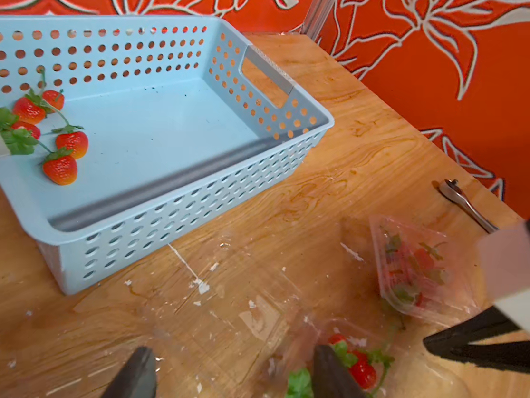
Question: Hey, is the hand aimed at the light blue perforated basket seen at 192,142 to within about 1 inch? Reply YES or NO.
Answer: NO

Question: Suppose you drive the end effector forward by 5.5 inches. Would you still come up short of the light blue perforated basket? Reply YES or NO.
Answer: YES

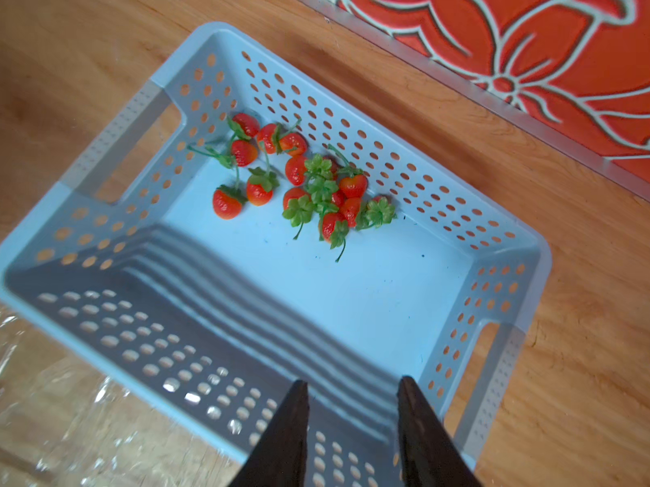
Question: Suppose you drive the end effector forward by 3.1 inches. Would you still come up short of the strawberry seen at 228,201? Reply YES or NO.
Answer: YES

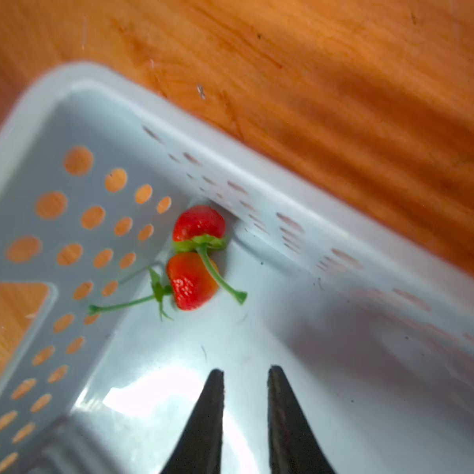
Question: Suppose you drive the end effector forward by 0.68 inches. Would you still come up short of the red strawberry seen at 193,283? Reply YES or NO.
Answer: YES

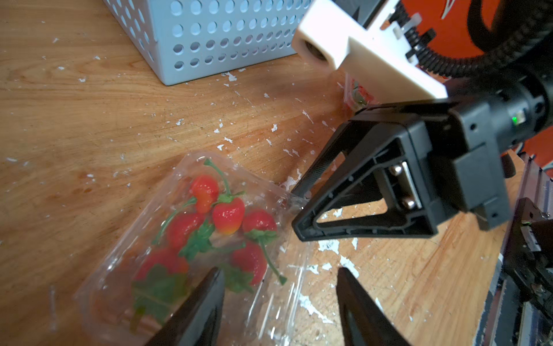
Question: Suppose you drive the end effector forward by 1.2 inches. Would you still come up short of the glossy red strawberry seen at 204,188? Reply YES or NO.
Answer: YES

